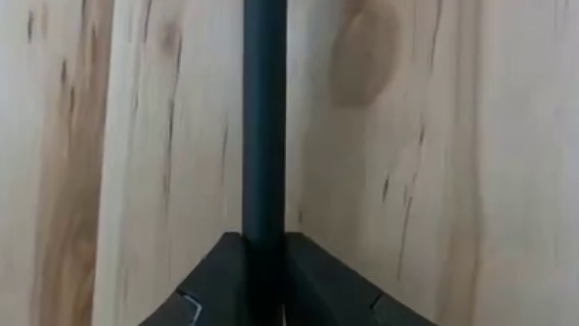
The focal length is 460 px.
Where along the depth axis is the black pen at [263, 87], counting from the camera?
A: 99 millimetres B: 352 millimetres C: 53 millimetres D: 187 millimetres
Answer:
A
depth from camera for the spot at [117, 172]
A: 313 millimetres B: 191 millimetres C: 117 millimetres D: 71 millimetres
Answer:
C
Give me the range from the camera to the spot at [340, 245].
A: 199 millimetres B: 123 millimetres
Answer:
B
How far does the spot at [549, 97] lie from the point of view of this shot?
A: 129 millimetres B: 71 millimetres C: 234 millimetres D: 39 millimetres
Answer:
A
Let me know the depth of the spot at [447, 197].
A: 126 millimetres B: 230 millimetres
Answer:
A
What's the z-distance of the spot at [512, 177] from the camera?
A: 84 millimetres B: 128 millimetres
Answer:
B
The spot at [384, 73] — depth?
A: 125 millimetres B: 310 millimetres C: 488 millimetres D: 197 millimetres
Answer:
A
